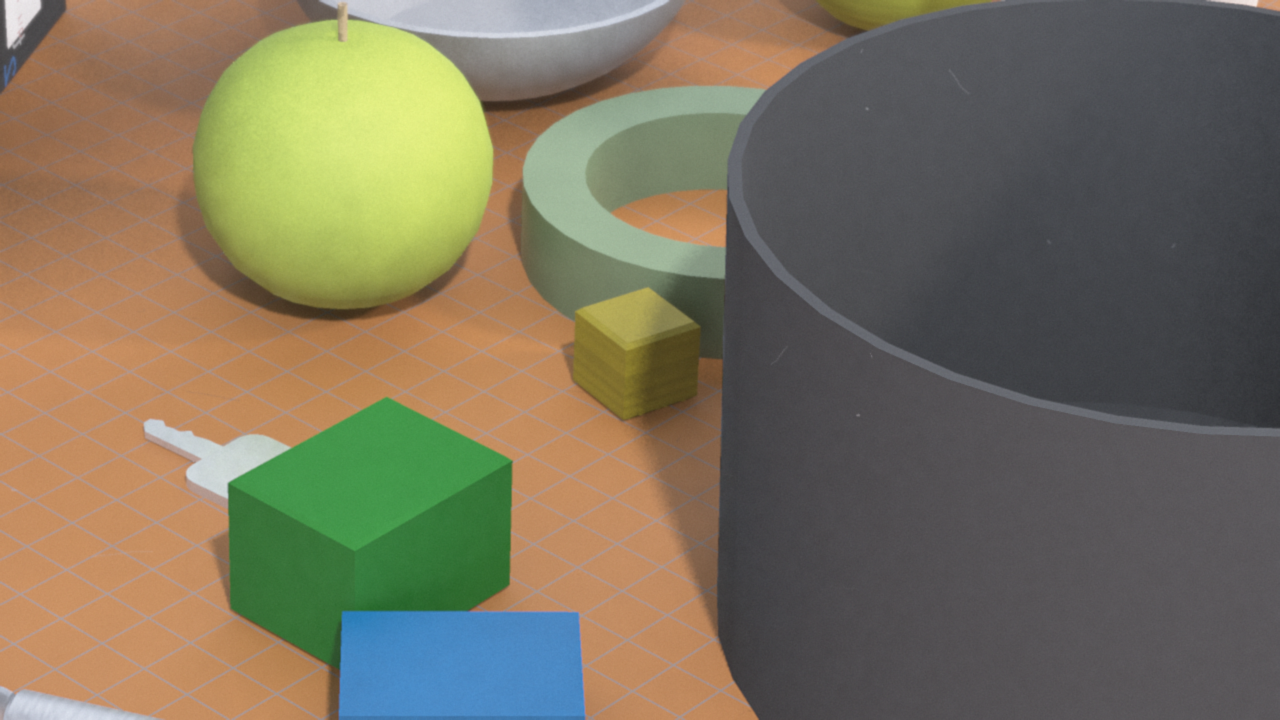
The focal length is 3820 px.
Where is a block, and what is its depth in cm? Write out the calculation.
Pixel: (461, 666)
Edges: (341, 665), (581, 665)
Span in pixels = 581 - 341 = 240 px
True span ≈ 5.2 cm
Distance from the camera = focal length · true span / span in pixels = 3820 · 5.2 / 240 = 82.8 cm
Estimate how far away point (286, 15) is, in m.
1.153
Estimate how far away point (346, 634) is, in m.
0.840
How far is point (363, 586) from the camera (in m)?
0.849
